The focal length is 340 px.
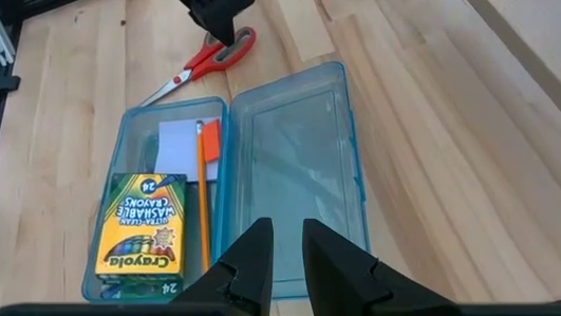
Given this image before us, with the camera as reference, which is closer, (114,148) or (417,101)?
(417,101)

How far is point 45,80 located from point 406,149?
1.668ft

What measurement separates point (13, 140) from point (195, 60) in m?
0.274

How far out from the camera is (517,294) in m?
0.268

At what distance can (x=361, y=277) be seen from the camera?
0.069 m

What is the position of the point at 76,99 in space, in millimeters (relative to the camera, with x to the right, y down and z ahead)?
(-282, -81, 463)

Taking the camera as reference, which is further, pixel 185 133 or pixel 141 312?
pixel 185 133

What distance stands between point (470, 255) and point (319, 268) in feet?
0.832

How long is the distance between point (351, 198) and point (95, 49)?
443 mm

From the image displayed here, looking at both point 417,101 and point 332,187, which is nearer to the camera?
point 332,187

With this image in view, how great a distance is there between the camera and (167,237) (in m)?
0.302

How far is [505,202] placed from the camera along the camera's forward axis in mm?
304

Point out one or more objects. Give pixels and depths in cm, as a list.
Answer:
- orange pencil (203, 192): 34.4 cm
- yellow-green crayon box (142, 225): 30.6 cm

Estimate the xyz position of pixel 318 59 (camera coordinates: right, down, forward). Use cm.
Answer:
(4.5, -11.7, 42.2)

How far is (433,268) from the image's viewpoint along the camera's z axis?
28.7cm

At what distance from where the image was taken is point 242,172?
36.0 cm

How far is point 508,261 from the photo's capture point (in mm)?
281

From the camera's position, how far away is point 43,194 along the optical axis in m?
0.390
